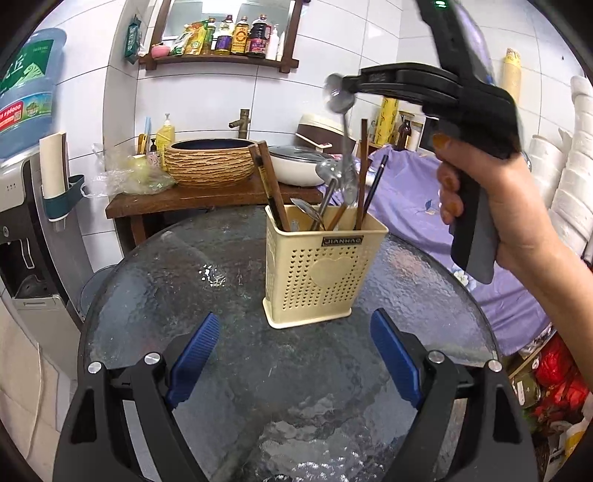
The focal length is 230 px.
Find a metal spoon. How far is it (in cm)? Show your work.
Location: (299, 203)
Edge pixels: (294, 198), (323, 222)
Apparent size = sqrt((323 - 294)^2 + (222 - 198)^2) = 38 px
Physical size ≈ 4.4 cm
Distance from the camera = focal length * physical size / apparent size = 230 * 4.4 / 38 = 26.6 cm
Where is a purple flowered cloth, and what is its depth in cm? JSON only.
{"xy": [406, 198], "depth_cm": 89.0}
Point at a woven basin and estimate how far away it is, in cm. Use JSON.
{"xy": [200, 163], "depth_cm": 65.4}
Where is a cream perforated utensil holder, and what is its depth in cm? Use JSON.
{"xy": [315, 271], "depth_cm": 26.8}
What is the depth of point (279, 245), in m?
0.233
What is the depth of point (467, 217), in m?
0.125
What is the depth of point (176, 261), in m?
0.400
